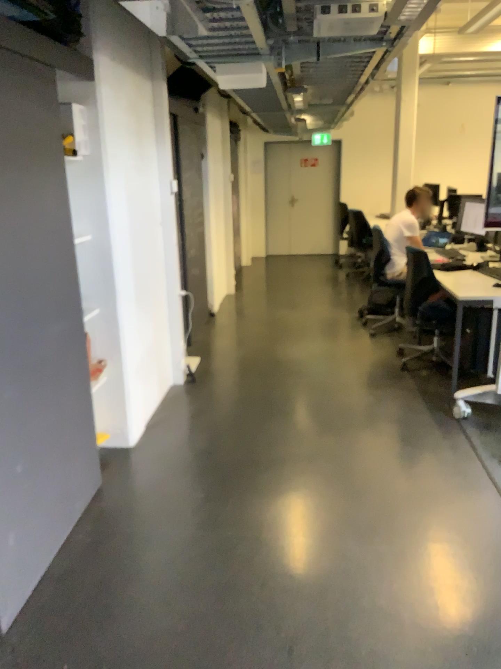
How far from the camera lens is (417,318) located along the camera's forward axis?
175 inches

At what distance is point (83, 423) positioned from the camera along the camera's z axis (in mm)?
2768

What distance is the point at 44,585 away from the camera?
2223 mm

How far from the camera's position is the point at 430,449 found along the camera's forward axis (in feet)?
10.6

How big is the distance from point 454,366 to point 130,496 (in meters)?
2.33

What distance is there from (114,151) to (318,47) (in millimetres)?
1258

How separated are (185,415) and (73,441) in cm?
121

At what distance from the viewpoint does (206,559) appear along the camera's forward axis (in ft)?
7.71

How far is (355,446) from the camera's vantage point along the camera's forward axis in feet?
10.7

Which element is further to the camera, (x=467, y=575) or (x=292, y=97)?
(x=292, y=97)

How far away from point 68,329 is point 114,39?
1676 millimetres

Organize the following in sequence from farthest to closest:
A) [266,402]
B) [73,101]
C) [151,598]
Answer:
[266,402], [73,101], [151,598]

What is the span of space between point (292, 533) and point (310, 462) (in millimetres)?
649

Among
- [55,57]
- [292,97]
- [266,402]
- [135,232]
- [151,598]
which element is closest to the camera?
[151,598]

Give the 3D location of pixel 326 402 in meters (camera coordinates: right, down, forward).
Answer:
(0.54, 0.52, 3.91)

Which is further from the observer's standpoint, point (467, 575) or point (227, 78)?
point (227, 78)

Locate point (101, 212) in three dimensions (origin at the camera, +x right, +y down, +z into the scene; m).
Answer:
(-0.79, -0.62, 3.00)

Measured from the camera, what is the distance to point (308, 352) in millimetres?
4918

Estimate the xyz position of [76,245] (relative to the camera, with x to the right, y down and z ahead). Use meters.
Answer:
(-0.89, -0.42, 2.87)

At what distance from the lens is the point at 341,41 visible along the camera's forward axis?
8.21ft

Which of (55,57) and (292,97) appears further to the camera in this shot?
(292,97)

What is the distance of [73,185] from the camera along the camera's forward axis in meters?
2.79

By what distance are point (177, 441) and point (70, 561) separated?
1.14 metres
